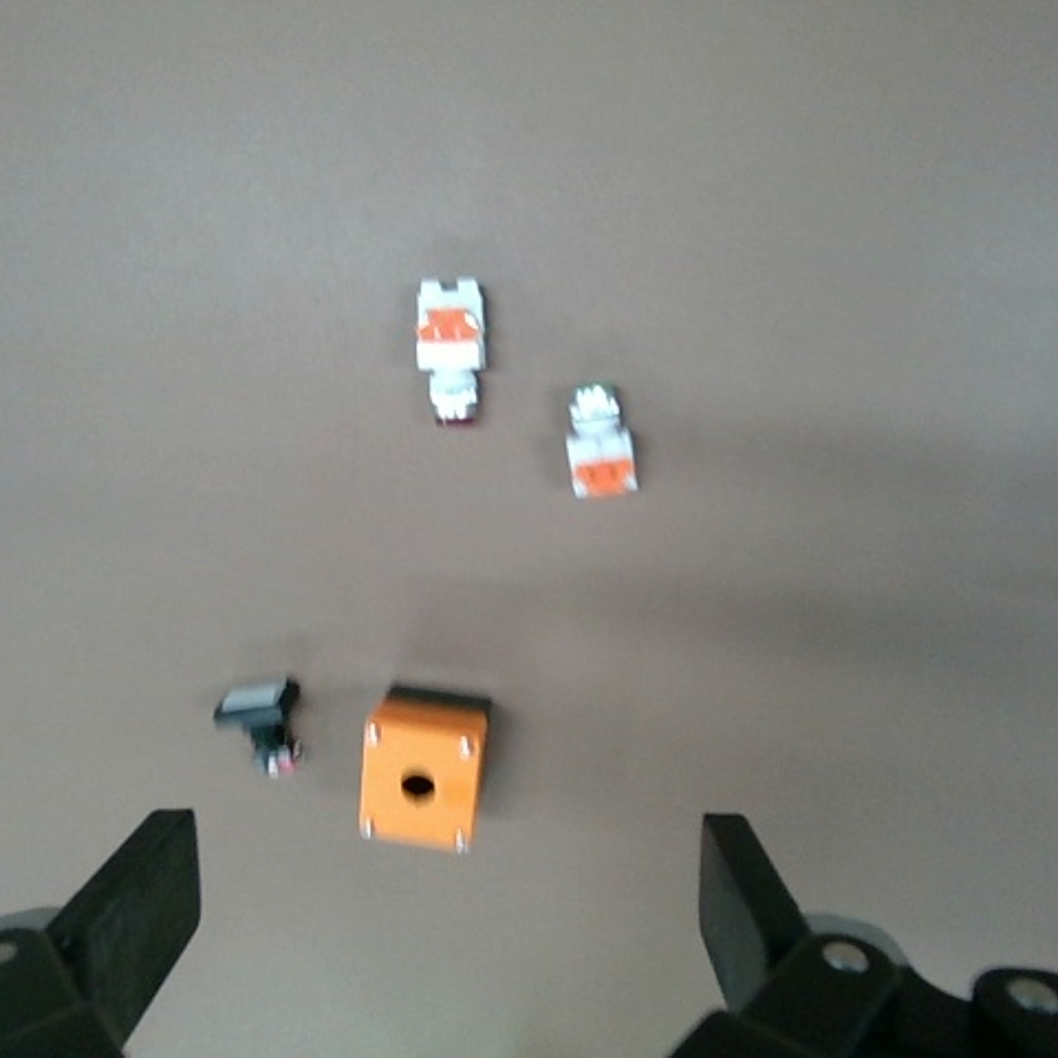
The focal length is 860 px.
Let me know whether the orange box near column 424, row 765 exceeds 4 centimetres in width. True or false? true
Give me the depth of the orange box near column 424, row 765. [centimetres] roughly 52.1 centimetres
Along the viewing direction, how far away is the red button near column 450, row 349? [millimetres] roughly 497 millimetres
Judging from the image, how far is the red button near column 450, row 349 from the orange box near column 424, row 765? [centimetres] roughly 25.0 centimetres
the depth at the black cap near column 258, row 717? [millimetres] roughly 564 millimetres
